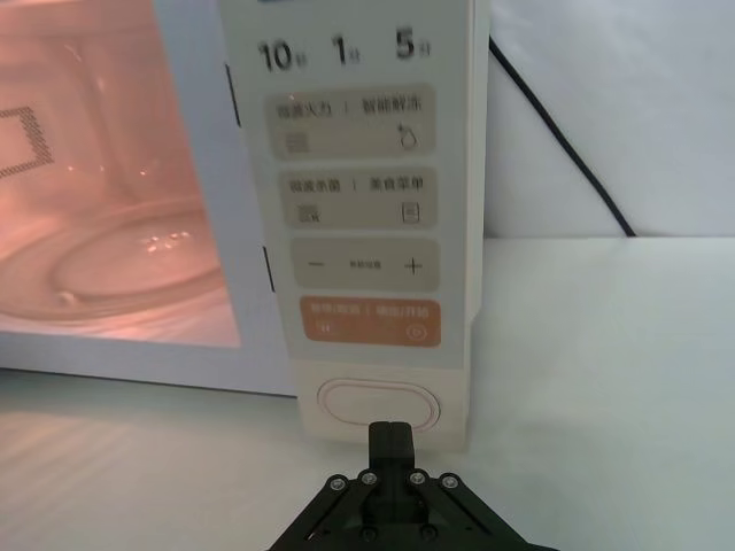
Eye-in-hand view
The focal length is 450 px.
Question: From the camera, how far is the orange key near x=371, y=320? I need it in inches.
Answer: The depth is 7.4in.

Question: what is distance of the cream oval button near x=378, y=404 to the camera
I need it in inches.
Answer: The cream oval button near x=378, y=404 sits about 8.3in away.

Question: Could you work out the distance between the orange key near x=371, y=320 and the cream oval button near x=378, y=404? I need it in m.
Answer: Looks like 0.046m.

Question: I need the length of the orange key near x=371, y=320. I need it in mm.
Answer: Roughly 59mm.

